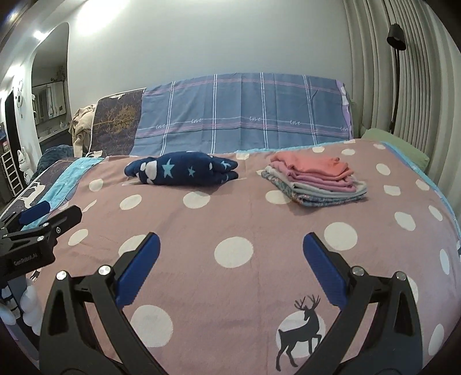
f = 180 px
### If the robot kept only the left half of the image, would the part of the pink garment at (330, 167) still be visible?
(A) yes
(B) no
(B)

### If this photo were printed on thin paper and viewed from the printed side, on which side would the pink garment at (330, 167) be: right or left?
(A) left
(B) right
(B)

